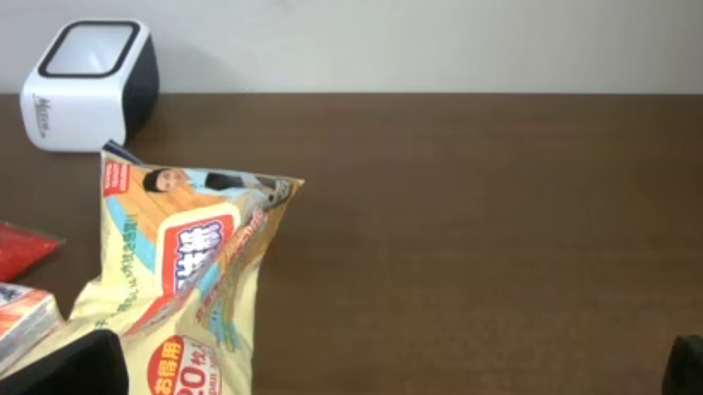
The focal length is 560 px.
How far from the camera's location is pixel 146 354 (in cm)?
26.0

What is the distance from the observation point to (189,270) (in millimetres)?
325

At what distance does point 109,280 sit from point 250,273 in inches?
3.26

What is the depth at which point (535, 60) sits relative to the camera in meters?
0.604

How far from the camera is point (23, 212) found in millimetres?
444

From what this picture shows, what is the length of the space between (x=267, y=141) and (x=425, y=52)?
0.677 ft

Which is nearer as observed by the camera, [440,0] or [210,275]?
[210,275]

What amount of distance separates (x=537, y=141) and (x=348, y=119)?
0.190m

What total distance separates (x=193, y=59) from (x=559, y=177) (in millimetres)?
407

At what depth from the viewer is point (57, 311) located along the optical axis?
1.157ft

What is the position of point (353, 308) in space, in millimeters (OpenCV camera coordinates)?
(2, 67, 347)

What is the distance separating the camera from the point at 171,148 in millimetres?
525

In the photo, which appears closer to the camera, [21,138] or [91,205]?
[91,205]

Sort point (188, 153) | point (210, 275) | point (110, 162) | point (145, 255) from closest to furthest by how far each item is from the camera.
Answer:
point (210, 275), point (145, 255), point (110, 162), point (188, 153)

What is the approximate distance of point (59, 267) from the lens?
1.272 feet

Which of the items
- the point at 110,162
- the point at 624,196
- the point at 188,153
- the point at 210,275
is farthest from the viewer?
the point at 188,153

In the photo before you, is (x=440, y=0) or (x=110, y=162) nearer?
(x=110, y=162)

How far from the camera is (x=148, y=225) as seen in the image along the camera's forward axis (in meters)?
0.347

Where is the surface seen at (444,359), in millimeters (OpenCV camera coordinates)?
(52, 89, 311)

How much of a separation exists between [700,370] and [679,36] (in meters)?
0.624

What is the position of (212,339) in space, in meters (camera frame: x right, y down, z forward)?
(-0.066, 0.068, 0.280)

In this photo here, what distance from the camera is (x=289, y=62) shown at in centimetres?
61.6

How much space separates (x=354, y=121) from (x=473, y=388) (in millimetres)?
332
